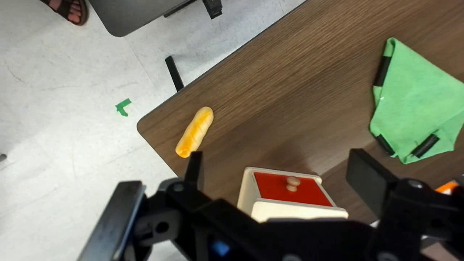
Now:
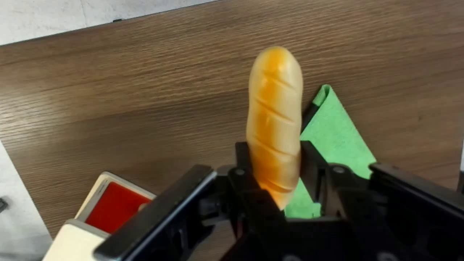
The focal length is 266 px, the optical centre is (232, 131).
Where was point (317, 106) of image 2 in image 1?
[389, 57]
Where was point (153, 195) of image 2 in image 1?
[284, 172]
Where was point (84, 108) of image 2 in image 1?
[219, 128]
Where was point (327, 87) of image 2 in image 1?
[391, 39]
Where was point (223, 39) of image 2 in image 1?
[299, 39]
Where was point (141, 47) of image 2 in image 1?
[244, 70]
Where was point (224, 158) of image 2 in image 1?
[329, 124]
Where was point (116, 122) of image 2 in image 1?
[242, 129]
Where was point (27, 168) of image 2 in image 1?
hidden
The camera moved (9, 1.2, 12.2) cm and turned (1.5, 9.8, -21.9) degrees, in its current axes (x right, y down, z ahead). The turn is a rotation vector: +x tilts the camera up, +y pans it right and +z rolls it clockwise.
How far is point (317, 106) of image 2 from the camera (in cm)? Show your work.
Match in image 1: (389, 57)
Lens distortion: small
Without the rotation = (389, 57) rotated by (-1.5, -9.8, 21.9) degrees = (346, 120)
Shift in x = 346 − 317 = 29 px
Pixels from centre = 346 − 232 = 114 px
Depth = (focal length × move right − pixels from centre × move ahead) / shift = (266 × 9 − 114 × 12.2) / 29 = (2394 − 1390.8) / 29 = 1003.2 / 29 = 34.6 cm
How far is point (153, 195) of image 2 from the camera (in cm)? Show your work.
Match in image 1: (284, 172)
Lens distortion: small
Without the rotation = (284, 172) rotated by (-1.5, -9.8, 21.9) degrees = (219, 186)
Shift in x = 219 − 153 = 66 px
Pixels from centre = 219 − 232 = -13 px
Depth = (focal length × move right − pixels from centre × move ahead) / shift = (266 × 9 − (-13) × 12.2) / 66 = (2394 − (-158.6)) / 66 = 2552.6 / 66 = 38.7 cm
